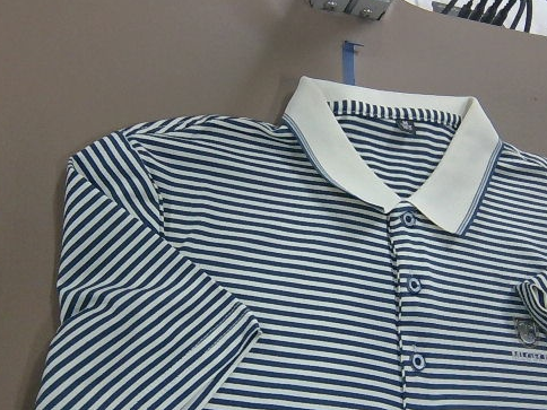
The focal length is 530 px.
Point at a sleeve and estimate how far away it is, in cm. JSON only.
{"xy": [150, 337], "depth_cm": 30.1}
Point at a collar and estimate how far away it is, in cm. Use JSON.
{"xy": [450, 195], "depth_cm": 39.9}
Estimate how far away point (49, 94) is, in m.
0.343
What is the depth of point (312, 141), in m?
0.373
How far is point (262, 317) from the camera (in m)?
0.326
